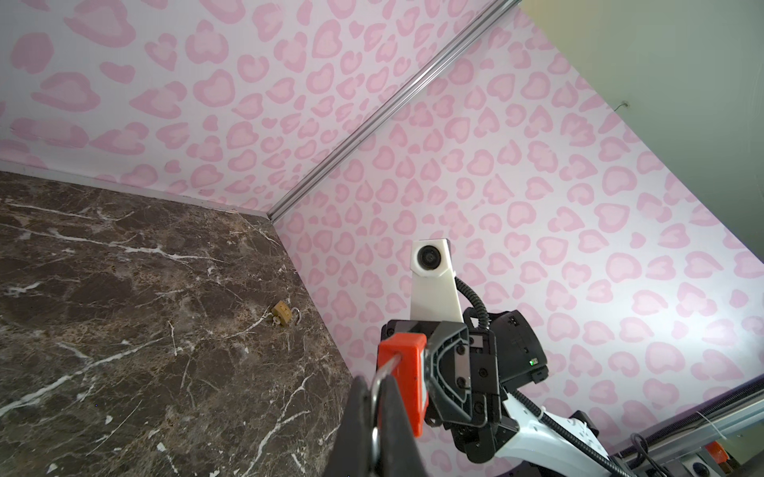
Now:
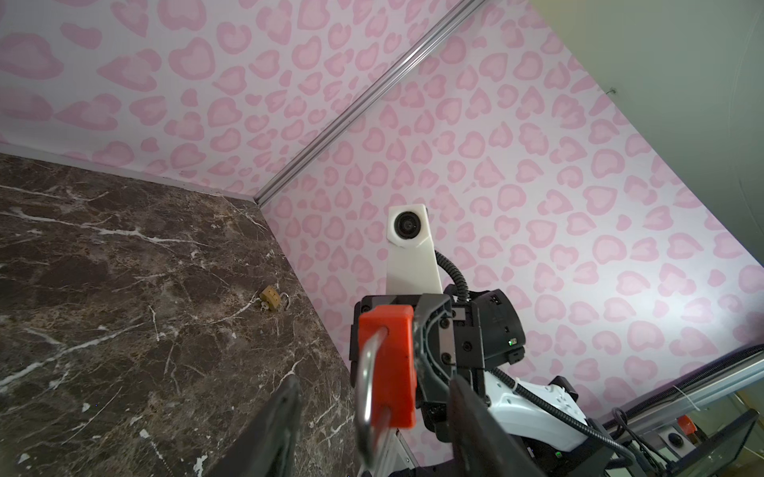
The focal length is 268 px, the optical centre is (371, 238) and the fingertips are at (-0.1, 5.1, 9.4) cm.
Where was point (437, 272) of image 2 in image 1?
[457, 301]
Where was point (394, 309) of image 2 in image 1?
[409, 338]
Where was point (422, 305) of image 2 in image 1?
[437, 333]
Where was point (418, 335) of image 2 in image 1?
[428, 361]
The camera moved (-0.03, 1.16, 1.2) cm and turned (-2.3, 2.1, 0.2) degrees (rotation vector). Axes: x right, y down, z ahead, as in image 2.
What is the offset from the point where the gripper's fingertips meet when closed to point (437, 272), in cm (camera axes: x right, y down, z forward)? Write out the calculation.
Same point in image 1: (457, 301)
Lens distortion: small, but non-square pixels can throw off triangulation
Depth by eye ~ 21.9 cm
Right of the camera ~ 5.4 cm
Down from the camera ~ 2.6 cm
From the fingertips = (right, down, depth) - fingertips = (5.4, 2.6, 21.9) - (-0.1, 5.1, 9.4) = (5.5, -2.5, 12.5) cm
Between the fingers? no
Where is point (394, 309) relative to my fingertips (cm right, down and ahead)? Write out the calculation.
Same point in image 1: (409, 338)
Lens distortion: small, but non-square pixels can throw off triangulation
Depth by eye ~ 11.3 cm
Right of the camera ~ 1.0 cm
Down from the camera ~ 2.8 cm
From the fingertips = (right, down, depth) - fingertips = (1.0, 2.8, 11.3) - (-0.1, 5.1, 9.4) = (1.1, -2.3, 1.9) cm
Between the fingers? no
